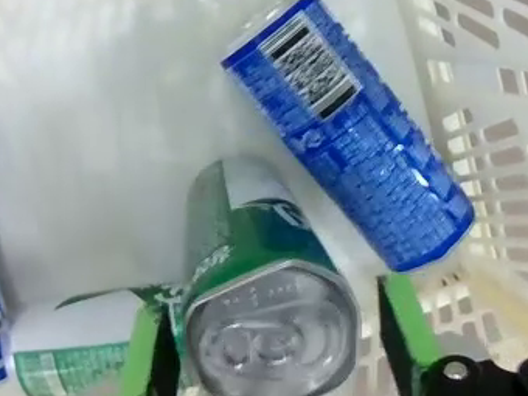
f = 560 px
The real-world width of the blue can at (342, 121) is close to 4.8 centimetres.
